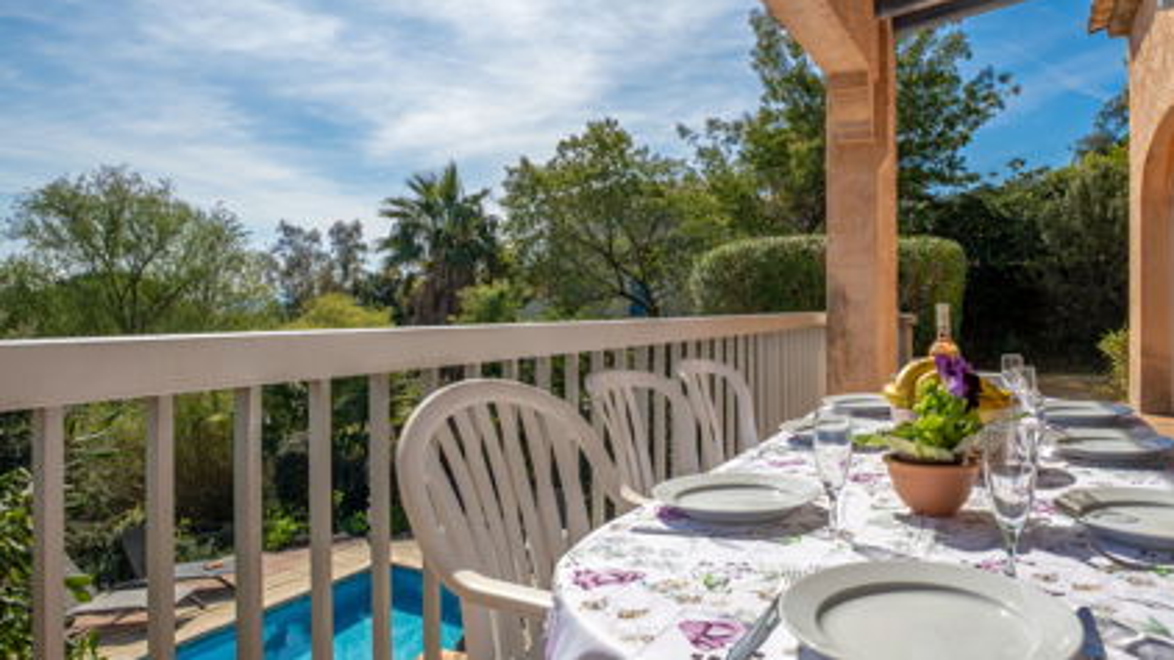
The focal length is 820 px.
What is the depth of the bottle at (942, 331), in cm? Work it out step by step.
Edges: (940, 301), (944, 354)
Actual size: about 14.5 cm
Size in the image = sqrt((944 - 940)^2 + (354 - 301)^2) = 53 px
Distance = focal length * actual size / size in the image = 820 * 14.5 / 53 = 224.3 cm
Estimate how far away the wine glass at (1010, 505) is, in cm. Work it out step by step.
Edges: (1010, 415), (1009, 573)
Actual size: about 17.9 cm
Size in the image = sqrt((1010 - 1009)^2 + (573 - 415)^2) = 158 px
Distance = focal length * actual size / size in the image = 820 * 17.9 / 158 = 92.9 cm
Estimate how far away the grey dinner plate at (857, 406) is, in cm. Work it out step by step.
Edges: (823, 403), (891, 408)
Actual size: about 18.9 cm
Size in the image = sqrt((891 - 823)^2 + (408 - 403)^2) = 68 px
Distance = focal length * actual size / size in the image = 820 * 18.9 / 68 = 227.9 cm
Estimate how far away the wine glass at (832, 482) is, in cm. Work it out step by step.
Edges: (832, 412), (832, 532)
Actual size: about 16.4 cm
Size in the image = 532 - 412 = 120 px
Distance = focal length * actual size / size in the image = 820 * 16.4 / 120 = 112.1 cm
